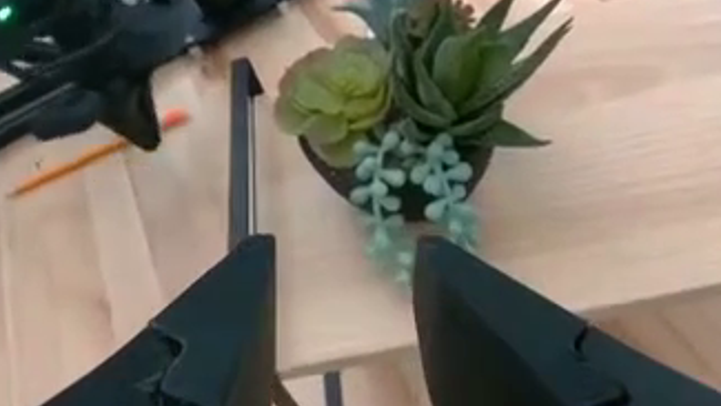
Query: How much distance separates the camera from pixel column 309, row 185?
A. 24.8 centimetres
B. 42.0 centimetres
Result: B
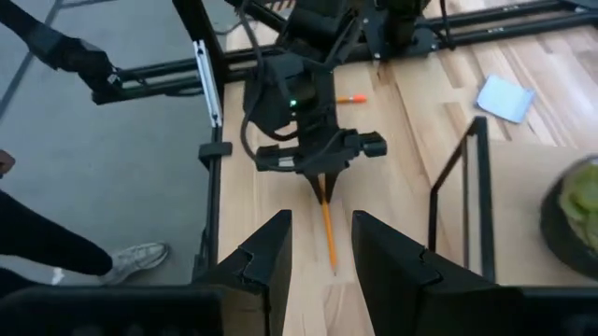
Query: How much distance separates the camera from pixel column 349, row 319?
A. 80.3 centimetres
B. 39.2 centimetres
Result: B
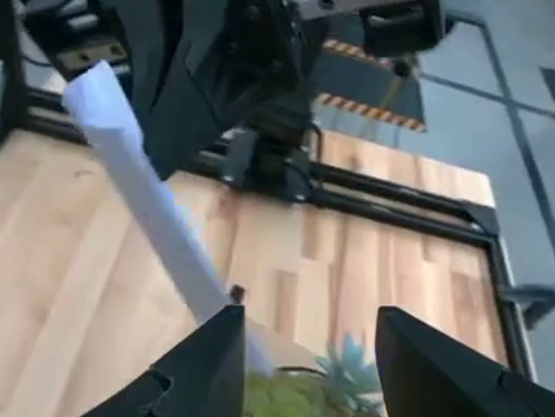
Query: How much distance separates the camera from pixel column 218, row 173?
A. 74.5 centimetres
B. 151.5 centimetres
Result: A
